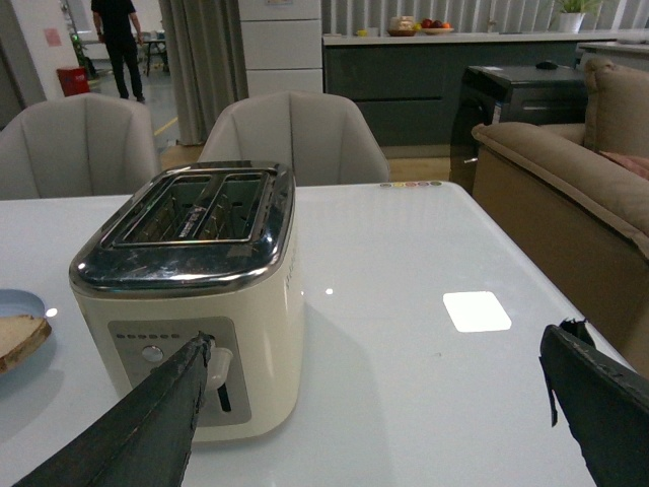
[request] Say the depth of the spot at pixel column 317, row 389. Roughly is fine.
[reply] Roughly 42 cm
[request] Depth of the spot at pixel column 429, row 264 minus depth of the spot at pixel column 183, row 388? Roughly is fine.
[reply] Roughly 53 cm
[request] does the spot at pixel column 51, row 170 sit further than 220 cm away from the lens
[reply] No
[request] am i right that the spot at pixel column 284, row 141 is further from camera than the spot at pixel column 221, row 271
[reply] Yes
